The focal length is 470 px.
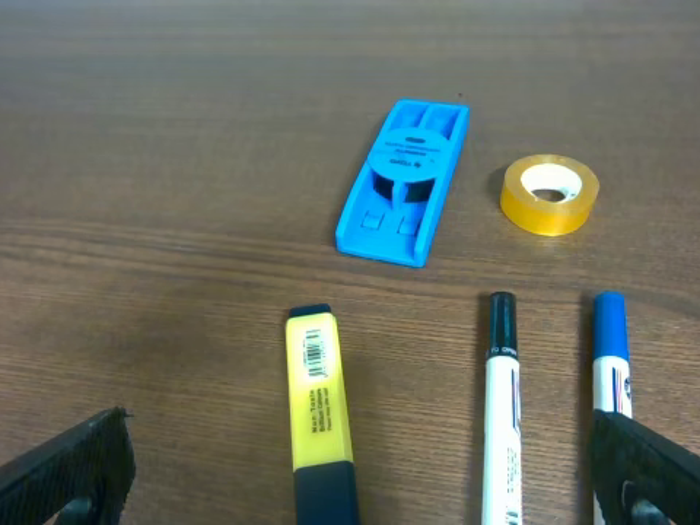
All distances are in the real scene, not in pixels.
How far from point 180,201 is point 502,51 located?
1.038 feet

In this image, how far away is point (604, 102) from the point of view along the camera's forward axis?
364 mm

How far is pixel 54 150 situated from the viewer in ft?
1.263

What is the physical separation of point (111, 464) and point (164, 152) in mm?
324

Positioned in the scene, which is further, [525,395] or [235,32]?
[235,32]

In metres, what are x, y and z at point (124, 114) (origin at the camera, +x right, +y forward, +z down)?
(-0.194, 0.411, -0.128)

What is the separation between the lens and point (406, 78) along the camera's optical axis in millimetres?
413

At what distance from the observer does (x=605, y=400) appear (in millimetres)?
201

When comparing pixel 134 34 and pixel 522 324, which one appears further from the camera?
pixel 134 34

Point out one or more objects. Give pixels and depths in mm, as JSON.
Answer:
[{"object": "yellow highlighter", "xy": [317, 395], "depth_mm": 211}, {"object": "blue marker", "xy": [611, 372], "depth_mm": 208}, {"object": "black-capped marker", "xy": [500, 416], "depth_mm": 200}]

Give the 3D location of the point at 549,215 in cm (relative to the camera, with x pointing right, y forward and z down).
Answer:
(11.6, 27.0, -2.7)

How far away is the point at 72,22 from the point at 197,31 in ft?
0.559

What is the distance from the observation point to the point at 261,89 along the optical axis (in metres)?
0.420

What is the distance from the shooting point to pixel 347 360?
0.239 metres

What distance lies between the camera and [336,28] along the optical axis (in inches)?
19.21

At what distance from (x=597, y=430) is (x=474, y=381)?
137 mm

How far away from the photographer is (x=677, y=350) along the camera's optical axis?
0.226 metres

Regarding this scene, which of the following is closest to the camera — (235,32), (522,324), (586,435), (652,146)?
(586,435)
